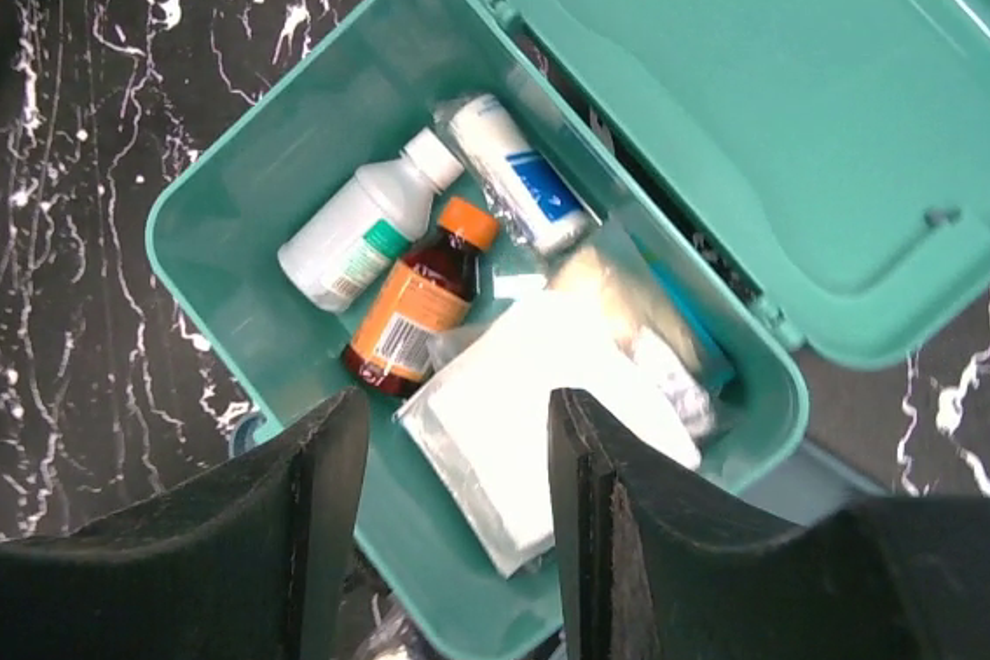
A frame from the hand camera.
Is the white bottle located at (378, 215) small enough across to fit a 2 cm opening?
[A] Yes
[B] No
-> B
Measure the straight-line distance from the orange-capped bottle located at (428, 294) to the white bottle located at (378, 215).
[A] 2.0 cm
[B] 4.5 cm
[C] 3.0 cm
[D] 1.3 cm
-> B
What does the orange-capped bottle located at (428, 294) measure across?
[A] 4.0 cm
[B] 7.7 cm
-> A
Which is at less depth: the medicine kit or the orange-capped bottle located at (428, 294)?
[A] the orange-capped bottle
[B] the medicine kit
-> B
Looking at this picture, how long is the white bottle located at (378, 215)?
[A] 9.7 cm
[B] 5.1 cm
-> A
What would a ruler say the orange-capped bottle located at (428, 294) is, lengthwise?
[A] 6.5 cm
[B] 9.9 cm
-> B
